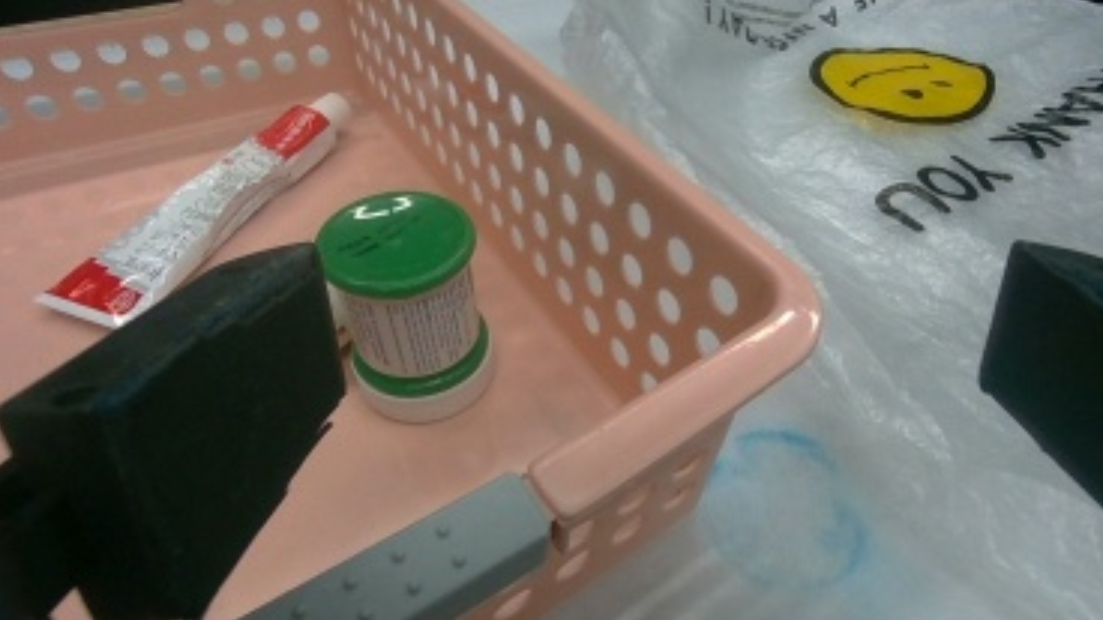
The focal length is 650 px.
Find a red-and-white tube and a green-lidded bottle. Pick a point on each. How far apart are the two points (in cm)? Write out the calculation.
Red-and-white tube: at (205, 208), depth ~ 23.0 cm
Green-lidded bottle: at (403, 307), depth ~ 16.0 cm
Difference across the image ~ 10.2 cm
Depth difference = 23.0 - 16.0 = 7.0 cm
Total distance = sqrt(difference across the image**2 + depth difference**2) = sqrt(10.2**2 + 7.0**2) = 12.4 cm
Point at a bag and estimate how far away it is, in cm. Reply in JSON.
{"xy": [954, 172], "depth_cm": 30.4}
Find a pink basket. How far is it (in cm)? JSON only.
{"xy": [675, 381], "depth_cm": 10.6}
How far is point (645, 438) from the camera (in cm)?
9.9
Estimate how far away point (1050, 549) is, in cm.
17.9
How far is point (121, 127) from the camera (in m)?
0.272
